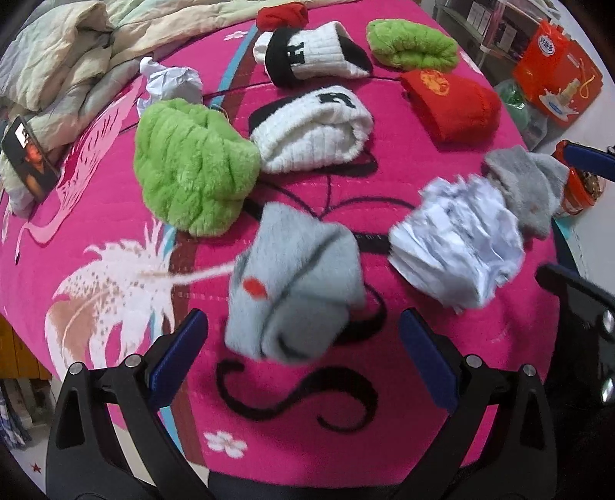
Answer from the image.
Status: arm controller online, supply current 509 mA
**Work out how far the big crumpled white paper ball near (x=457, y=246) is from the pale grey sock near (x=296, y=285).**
They're about 6.6cm apart.

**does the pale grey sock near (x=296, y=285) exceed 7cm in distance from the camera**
yes

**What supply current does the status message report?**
509 mA

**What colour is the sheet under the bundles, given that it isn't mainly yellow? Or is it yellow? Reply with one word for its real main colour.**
Pink

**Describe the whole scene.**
Several bundled fabric items in green, grey, red, and black and white lie on a patterned sheet with two crumpled paper balls. A phone and a pale quilt are at the left, and packaged items are at the upper right. Dark gripper fingers reach in from the bottom of the view.

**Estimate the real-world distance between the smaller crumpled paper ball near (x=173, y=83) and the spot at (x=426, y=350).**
roughly 22.5cm

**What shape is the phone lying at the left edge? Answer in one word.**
Rectangular

